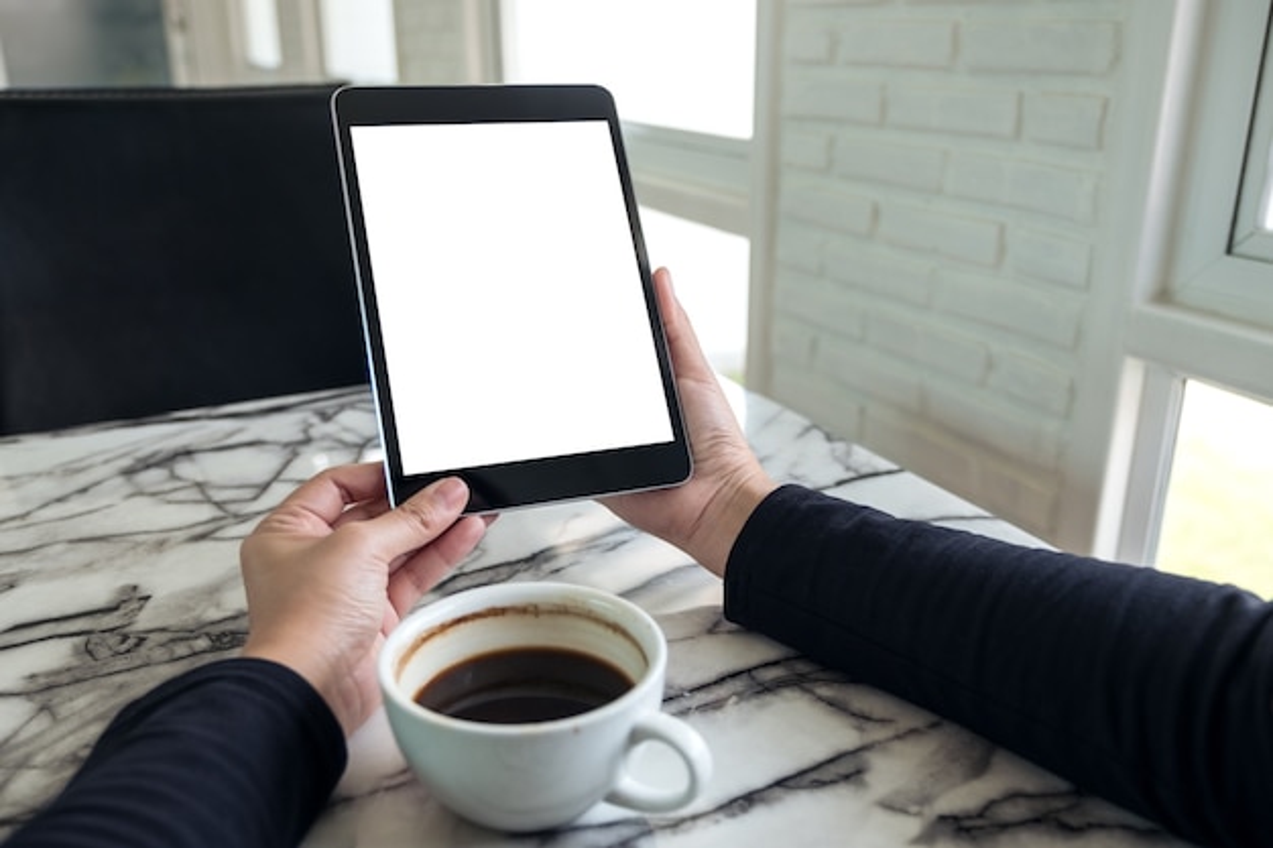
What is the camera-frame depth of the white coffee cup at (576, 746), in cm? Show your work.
Edges: (394, 740), (705, 740)
Real size parallel to the image plane ≈ 10.8 cm
Size in the image = 705 - 394 = 311 px
Focal length ≈ 1040 px
Distance from the camera = focal length × real size / size in the image = 1040 × 10.8 / 311 = 36.1 cm
